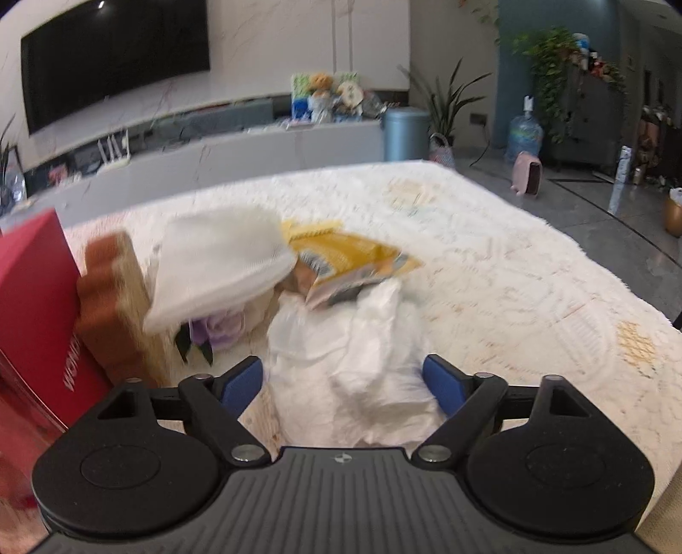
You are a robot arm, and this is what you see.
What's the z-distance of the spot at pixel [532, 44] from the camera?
Roughly 4.9 feet.
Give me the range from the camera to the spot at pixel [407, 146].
Its depth is about 4.7 feet.
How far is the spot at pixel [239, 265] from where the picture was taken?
About 0.5 feet from the camera.
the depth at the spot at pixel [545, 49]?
I'd estimate 4.9 feet.
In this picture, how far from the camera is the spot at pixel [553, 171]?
About 6.6 feet from the camera.
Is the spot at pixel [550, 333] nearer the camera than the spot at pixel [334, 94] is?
yes
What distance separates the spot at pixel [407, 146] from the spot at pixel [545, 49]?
Around 5.3 feet, point to point.
